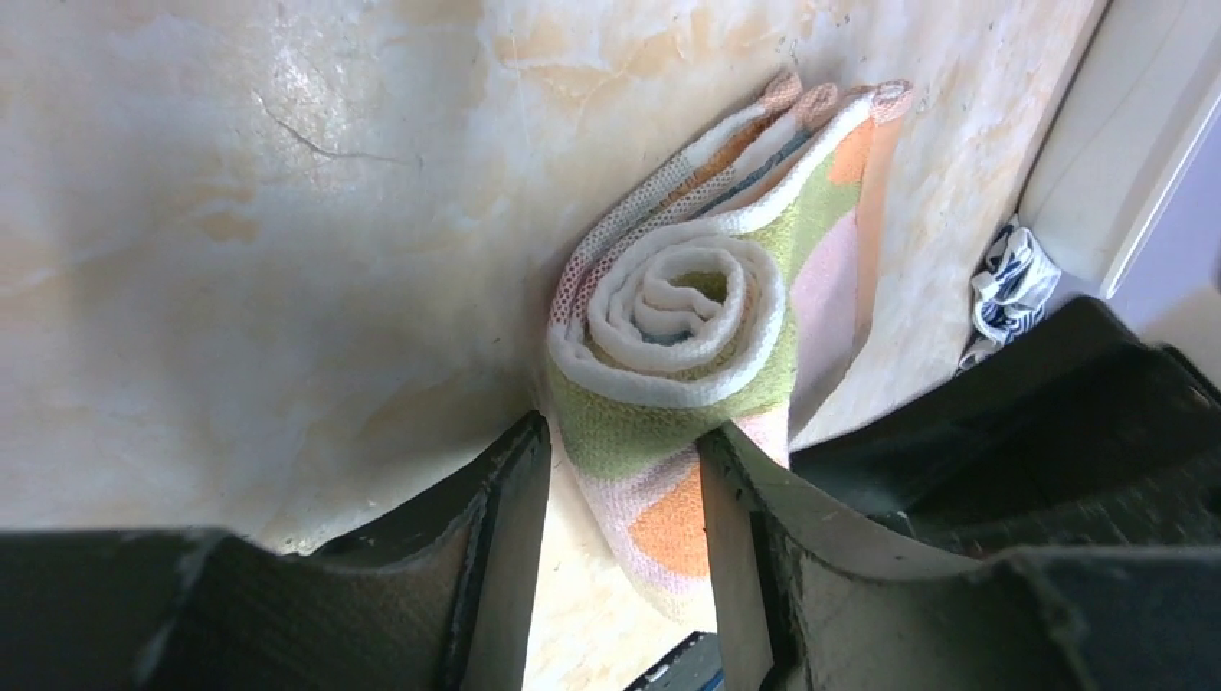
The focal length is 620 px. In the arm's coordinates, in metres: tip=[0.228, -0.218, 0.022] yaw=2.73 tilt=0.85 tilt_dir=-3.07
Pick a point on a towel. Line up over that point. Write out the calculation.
Towel: at (671, 330)
Spot straight below the gripper: (620, 426)
Offset right in the picture ≈ 0.005 m
Offset up in the picture ≈ 0.028 m
Picture right, in the arm's axes = (cos(yaw), sin(yaw)) = (cos(2.73), sin(2.73)) = (-0.916, 0.400)
Picture up, in the arm's axes = (-sin(yaw), cos(yaw)) = (-0.400, -0.916)
Move = offset right × picture right + offset up × picture up = 0.005 × (-0.916, 0.400) + 0.028 × (-0.400, -0.916) = (-0.016, -0.024) m
New position = tip + move = (0.228, -0.218) + (-0.016, -0.024) = (0.212, -0.242) m
Distance to move = √((-0.016)² + (-0.024)²) = 0.029 m
Lined up to begin with (within 0.02 m)? 0.029 ≥ 0.02, so no
